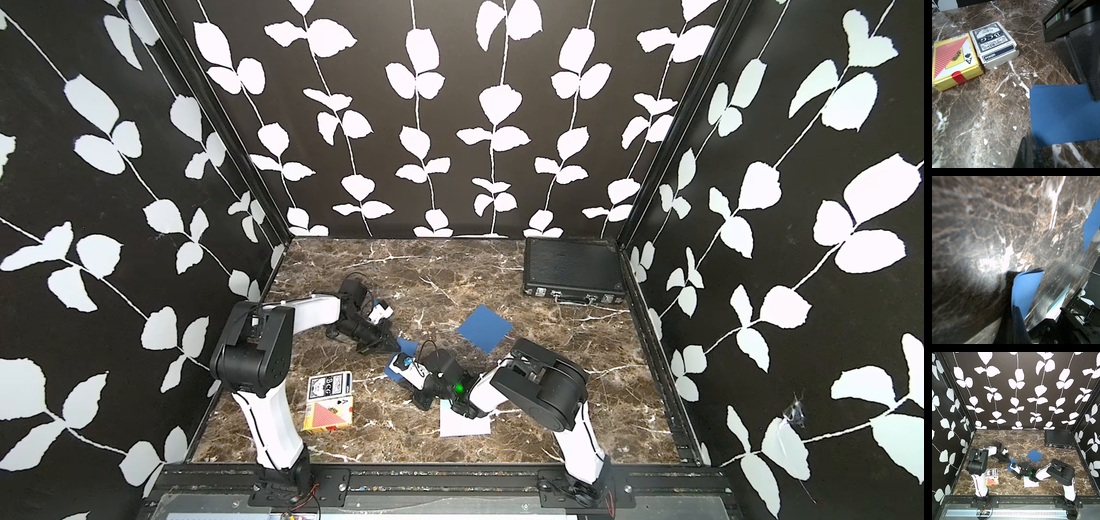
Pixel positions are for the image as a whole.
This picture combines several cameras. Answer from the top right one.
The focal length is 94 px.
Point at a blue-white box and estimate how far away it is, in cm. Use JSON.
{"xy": [993, 43], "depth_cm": 16.6}
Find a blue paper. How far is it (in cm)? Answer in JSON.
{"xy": [1083, 116], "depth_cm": 10.8}
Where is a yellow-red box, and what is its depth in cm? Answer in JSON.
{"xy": [952, 61], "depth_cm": 15.0}
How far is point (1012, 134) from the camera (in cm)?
10.6
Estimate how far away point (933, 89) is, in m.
0.146
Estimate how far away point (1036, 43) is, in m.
0.190
